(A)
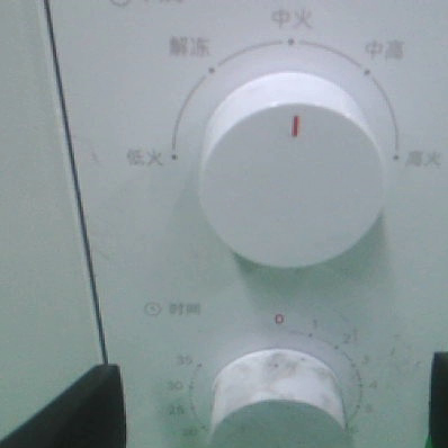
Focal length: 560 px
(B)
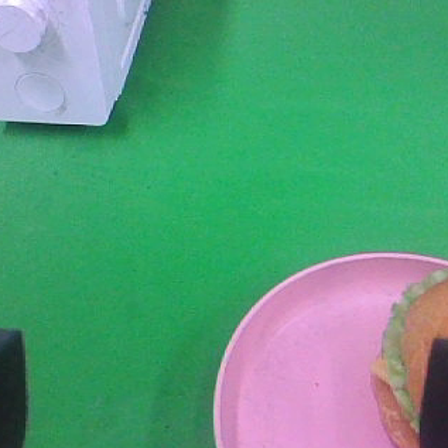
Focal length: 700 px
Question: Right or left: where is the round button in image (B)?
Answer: Left.

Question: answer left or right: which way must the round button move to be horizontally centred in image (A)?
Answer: Left.

